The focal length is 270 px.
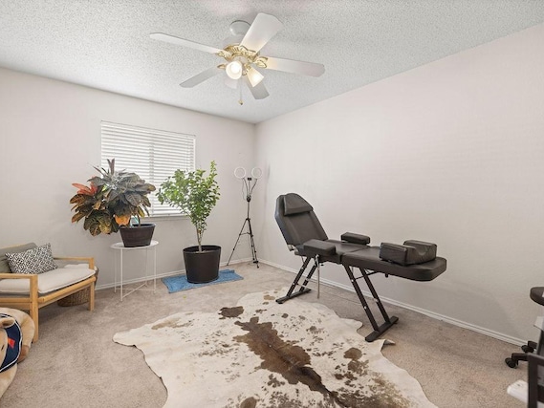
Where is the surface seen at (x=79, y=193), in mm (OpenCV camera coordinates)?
(-2159, -119, 3061)

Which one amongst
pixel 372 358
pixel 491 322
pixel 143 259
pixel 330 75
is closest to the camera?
pixel 372 358

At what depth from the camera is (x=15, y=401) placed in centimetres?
159

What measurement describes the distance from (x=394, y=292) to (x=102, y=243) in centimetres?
374

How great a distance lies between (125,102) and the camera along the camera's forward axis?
3744 mm

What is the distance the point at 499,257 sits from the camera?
2.29 metres

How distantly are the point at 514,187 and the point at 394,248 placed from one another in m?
1.21

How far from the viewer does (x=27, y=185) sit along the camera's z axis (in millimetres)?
3123

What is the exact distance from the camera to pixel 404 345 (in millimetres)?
2179

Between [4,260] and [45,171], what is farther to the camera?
[45,171]

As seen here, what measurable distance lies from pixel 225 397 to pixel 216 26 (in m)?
2.65

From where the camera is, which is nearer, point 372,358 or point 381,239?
point 372,358

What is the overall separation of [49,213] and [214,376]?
289 cm

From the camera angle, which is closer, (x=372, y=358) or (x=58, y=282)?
(x=372, y=358)

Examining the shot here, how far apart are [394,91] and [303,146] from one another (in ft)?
4.92

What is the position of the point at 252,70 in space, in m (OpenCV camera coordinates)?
(-0.16, -1.11, 2.22)

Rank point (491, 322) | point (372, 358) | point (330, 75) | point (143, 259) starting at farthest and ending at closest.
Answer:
1. point (143, 259)
2. point (330, 75)
3. point (491, 322)
4. point (372, 358)

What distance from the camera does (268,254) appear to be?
484 centimetres

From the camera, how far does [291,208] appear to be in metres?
3.06

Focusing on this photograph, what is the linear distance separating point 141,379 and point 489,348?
2.64m

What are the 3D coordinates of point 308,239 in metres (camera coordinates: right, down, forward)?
(0.42, 0.41, 3.08)

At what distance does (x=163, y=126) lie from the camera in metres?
4.08

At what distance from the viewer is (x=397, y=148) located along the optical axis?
3.00 m
